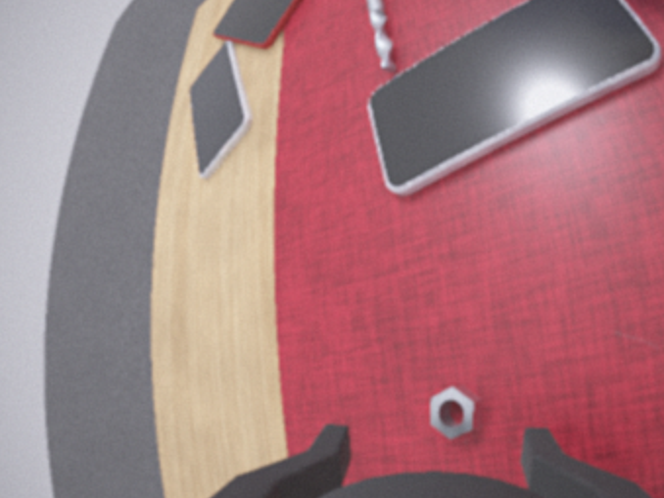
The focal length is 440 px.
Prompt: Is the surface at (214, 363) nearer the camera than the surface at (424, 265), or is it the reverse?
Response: The surface at (424, 265).

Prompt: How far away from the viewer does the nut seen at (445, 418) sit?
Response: 0.172 m.

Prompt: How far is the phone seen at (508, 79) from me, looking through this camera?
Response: 0.182 m.

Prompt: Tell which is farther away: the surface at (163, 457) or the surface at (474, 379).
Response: The surface at (163, 457).

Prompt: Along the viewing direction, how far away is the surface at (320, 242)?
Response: 0.253 m.

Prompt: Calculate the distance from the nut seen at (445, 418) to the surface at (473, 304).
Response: 0.051 m.

